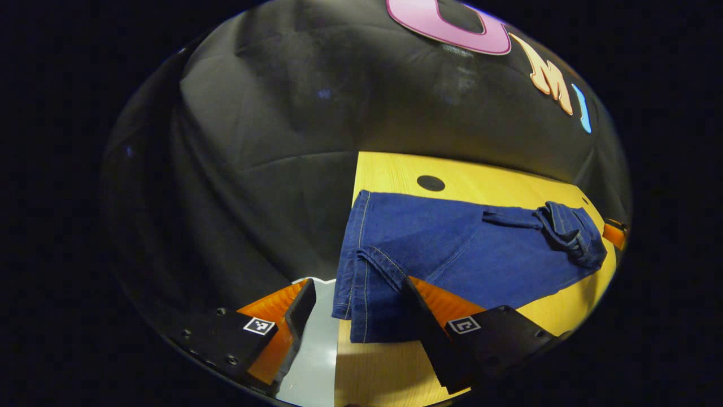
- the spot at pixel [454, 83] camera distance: 244 mm
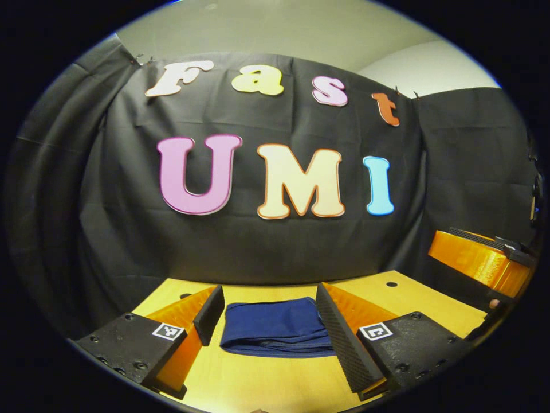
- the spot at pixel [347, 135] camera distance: 667 mm
